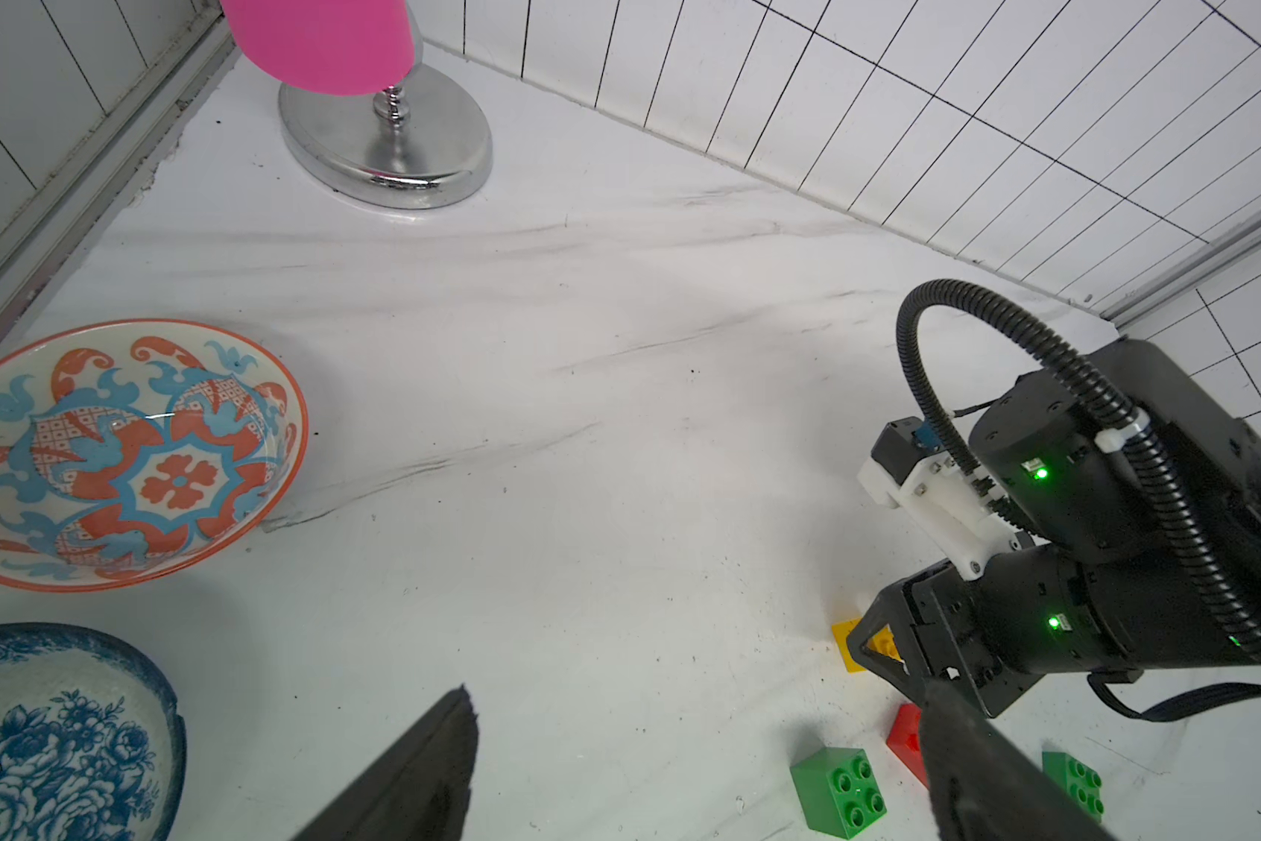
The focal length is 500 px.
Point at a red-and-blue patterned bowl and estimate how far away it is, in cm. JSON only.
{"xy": [124, 443], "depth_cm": 24.7}
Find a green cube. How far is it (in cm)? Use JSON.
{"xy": [829, 816], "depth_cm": 29.0}
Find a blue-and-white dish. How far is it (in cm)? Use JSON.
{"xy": [98, 710], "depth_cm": 20.6}
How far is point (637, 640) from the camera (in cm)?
31.0
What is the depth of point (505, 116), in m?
0.458
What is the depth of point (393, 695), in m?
0.254
